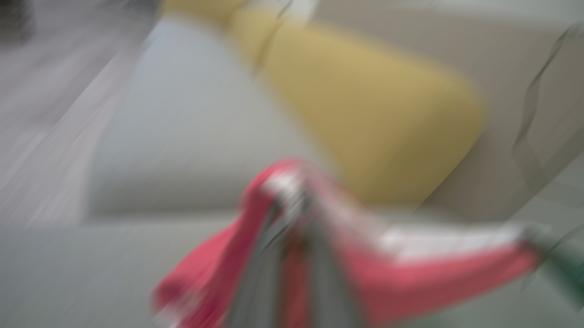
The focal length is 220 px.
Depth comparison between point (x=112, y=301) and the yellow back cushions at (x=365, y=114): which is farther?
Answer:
yellow back cushions at (x=365, y=114)
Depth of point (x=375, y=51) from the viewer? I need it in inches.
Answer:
26.1
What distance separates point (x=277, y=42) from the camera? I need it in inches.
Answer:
44.5
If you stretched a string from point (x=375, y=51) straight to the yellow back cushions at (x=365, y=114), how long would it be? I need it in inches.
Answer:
8.7
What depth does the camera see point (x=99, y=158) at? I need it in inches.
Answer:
14.7
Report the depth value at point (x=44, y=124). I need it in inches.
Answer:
30.8
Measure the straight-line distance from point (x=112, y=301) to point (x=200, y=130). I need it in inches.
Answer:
13.8
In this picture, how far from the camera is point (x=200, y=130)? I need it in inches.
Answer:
18.8
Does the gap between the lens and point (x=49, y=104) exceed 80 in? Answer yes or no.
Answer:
no
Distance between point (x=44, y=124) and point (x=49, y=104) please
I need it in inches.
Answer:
6.2
